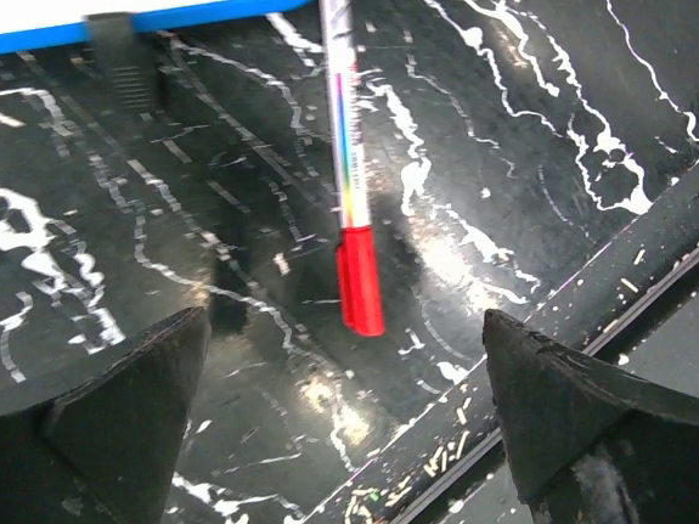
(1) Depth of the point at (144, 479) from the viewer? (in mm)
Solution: 102
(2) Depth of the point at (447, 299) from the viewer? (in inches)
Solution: 7.8
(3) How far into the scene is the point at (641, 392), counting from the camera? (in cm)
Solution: 9.1
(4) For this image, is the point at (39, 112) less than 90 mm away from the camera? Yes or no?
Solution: No.
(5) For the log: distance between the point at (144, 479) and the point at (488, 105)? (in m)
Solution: 0.168
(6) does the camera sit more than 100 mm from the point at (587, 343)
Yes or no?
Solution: Yes.
